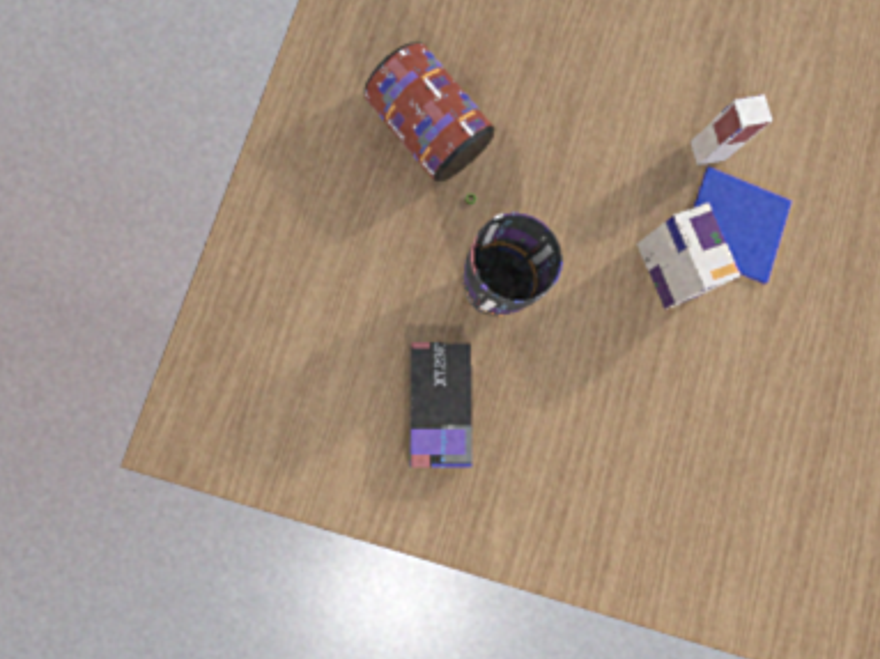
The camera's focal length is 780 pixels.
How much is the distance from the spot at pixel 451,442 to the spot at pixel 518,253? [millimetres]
180
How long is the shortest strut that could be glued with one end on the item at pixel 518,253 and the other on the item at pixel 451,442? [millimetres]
30
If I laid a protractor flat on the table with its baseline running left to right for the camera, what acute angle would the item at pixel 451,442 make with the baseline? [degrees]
90
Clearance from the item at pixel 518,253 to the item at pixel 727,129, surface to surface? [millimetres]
216
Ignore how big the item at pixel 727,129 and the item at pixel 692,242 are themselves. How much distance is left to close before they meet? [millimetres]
80
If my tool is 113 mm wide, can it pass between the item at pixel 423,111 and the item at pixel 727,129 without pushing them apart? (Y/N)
Y.
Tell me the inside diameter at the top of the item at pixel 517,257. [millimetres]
72
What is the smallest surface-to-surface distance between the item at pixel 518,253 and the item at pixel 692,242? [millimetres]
118
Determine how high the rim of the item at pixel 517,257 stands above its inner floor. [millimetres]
113
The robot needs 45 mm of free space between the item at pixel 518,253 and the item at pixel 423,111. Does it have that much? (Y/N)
Y.
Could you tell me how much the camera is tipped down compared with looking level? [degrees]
78
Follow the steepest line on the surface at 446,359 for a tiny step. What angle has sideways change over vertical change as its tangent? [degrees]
90
